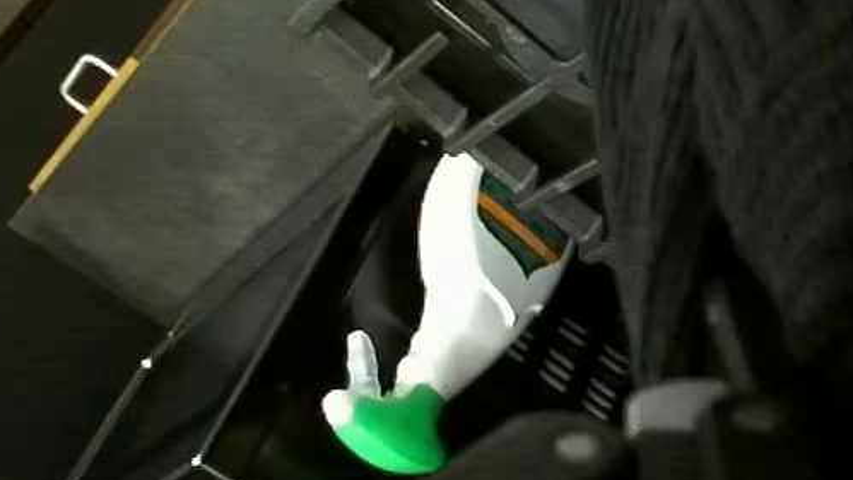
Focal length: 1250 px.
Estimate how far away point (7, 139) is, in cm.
122.9
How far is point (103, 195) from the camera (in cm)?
118.2
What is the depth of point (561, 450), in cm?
11.9
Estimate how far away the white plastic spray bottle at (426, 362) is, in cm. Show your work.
Actual size ≈ 19.7 cm
Endpoints: (373, 465), (512, 196)
Size in the image = √((512 − 373)² + (465 − 196)²) = 303 px
Distance = focal length × actual size / size in the image = 1250 × 19.7 / 303 = 81.3 cm
